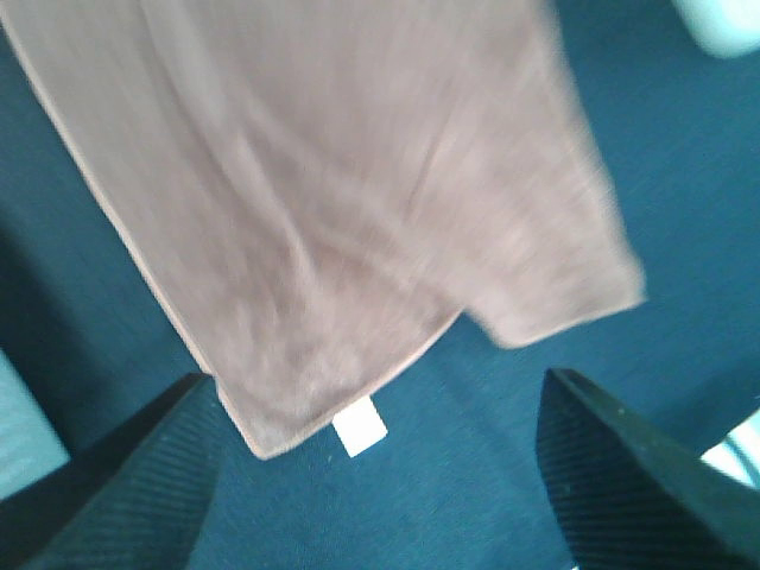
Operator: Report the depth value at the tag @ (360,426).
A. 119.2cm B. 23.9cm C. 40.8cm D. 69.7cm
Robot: C. 40.8cm
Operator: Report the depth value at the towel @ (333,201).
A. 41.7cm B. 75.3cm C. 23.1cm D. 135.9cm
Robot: A. 41.7cm
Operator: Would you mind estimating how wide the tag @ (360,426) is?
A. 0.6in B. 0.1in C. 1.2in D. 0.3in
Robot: C. 1.2in
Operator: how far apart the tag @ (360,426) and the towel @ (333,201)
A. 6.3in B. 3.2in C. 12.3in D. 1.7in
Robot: A. 6.3in
